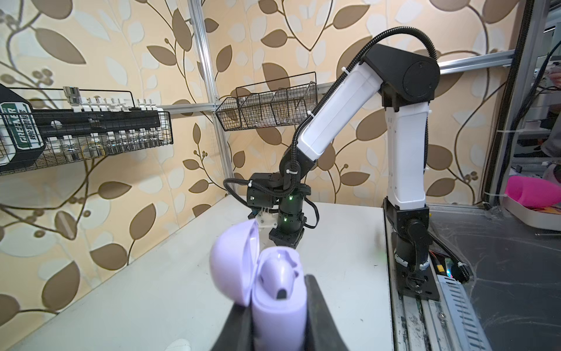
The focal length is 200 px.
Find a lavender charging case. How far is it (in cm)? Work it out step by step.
Location: (260, 280)
Edges: (240, 304), (301, 266)
Span in pixels = sqrt((301 - 240)^2 + (304 - 266)^2) = 72 px
True span ≈ 2.5 cm
Distance = focal length * true span / span in pixels = 200 * 2.5 / 72 = 6.9 cm
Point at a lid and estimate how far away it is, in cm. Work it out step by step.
Location: (234, 251)
Edges: (210, 255), (256, 263)
Span in pixels = sqrt((256 - 210)^2 + (263 - 255)^2) = 47 px
True span ≈ 1.8 cm
Distance = focal length * true span / span in pixels = 200 * 1.8 / 47 = 7.7 cm
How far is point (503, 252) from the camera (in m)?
0.45
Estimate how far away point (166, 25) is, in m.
0.72
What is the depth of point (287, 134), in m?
0.84
